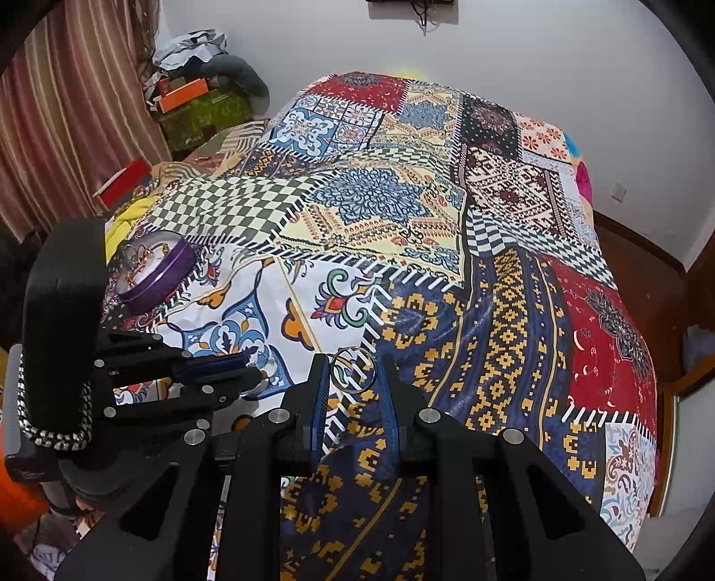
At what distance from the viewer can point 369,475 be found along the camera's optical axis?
0.117 m

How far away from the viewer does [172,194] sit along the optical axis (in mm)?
342

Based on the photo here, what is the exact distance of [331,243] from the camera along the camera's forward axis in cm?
23.7

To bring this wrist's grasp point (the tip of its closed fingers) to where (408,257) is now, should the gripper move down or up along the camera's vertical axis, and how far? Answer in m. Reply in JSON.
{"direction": "up", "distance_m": 0.066}

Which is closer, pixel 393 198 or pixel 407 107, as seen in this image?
pixel 393 198

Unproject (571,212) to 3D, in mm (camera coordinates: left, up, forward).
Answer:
(-396, 147, 354)

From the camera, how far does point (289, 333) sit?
0.205 metres

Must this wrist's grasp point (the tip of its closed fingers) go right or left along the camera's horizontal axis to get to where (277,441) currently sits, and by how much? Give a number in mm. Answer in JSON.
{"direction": "left", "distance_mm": 21}

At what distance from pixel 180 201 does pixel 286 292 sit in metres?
0.254

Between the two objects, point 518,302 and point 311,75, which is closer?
point 518,302

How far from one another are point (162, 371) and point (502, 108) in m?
0.827

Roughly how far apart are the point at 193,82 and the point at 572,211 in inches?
65.20

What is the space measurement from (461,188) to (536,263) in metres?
0.208

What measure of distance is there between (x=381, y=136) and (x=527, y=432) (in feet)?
1.764

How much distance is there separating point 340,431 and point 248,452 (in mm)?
115

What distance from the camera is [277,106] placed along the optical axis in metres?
1.386

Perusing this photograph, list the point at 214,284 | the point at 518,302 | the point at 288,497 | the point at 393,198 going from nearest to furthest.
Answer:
the point at 288,497
the point at 518,302
the point at 214,284
the point at 393,198

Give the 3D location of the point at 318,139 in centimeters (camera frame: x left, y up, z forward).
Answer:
(6.0, 31.8, 49.9)

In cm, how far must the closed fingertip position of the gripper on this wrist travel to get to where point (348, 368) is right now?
6.3

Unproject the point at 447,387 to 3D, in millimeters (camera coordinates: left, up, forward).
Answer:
(-55, -51, 140)

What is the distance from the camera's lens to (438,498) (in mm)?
47

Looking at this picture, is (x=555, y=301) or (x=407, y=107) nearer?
(x=555, y=301)

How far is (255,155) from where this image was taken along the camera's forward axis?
1.547 feet

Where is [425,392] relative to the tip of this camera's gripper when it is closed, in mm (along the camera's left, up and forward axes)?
(-43, -19, 17)

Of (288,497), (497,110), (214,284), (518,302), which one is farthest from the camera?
(497,110)

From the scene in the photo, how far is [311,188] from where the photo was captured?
0.289 m

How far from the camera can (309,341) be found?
0.201 meters
